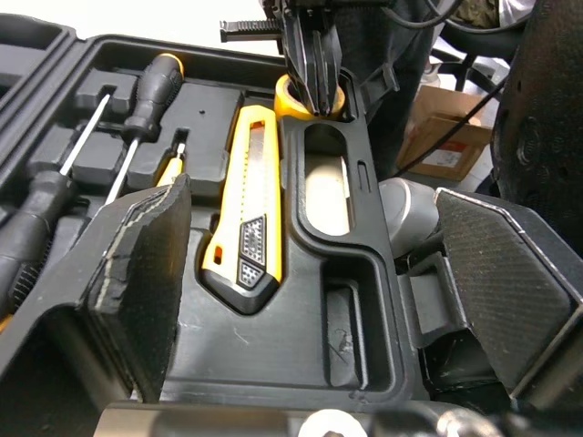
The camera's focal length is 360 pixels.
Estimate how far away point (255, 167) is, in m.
0.205
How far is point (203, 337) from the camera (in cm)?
13.7
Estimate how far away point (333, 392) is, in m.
0.129
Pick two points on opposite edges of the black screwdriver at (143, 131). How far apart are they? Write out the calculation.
Real size ≈ 1.8 cm
Edge pixels: (125, 123), (156, 137)
Size in pixels = √((156 − 125)² + (137 − 123)²) = 34 px
